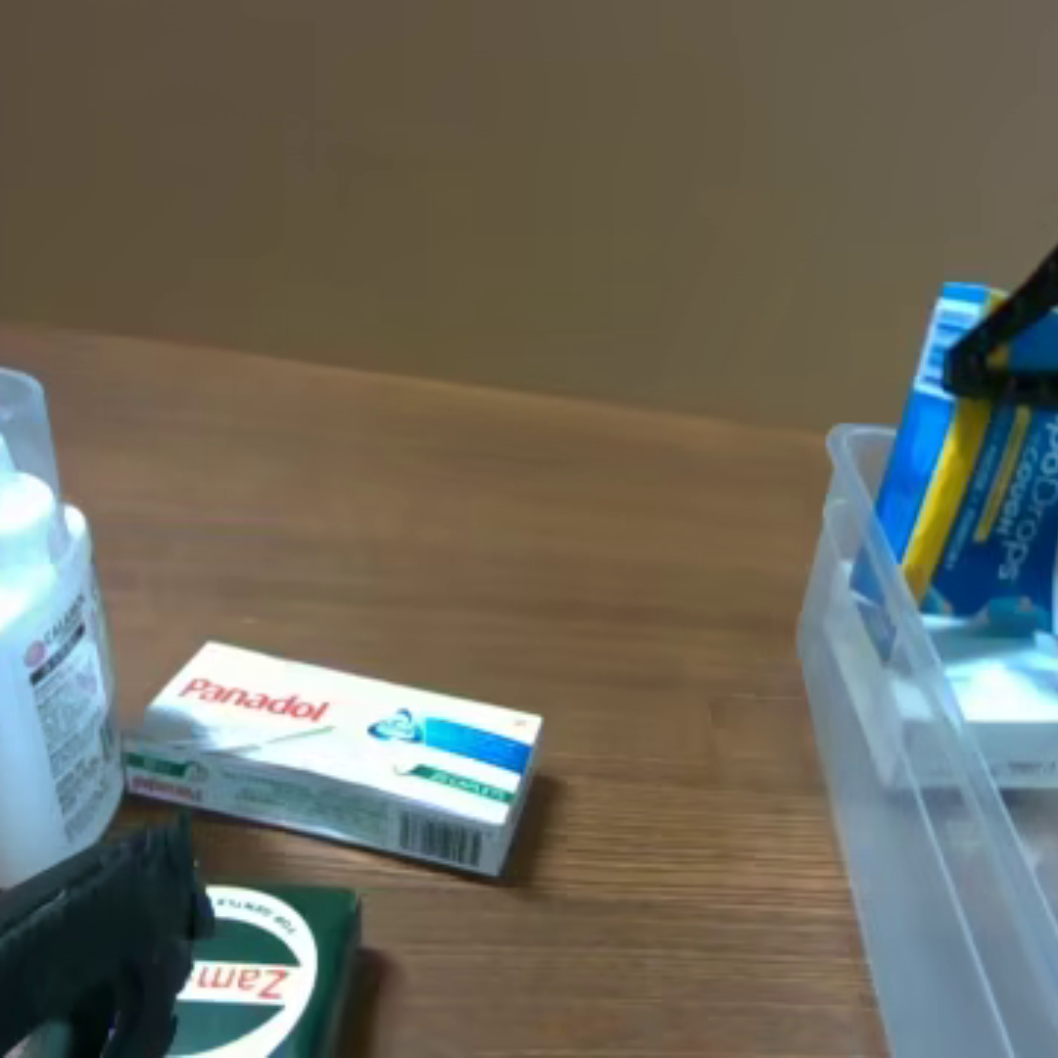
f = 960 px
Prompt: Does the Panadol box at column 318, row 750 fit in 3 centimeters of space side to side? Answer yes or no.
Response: No

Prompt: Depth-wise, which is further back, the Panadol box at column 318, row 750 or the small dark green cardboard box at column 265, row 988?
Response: The Panadol box

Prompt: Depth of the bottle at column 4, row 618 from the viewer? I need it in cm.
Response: 22.1 centimeters

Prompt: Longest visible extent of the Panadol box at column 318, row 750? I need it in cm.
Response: 11.8 centimeters

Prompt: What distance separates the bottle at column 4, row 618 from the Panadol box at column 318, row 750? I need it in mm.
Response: 95 millimeters

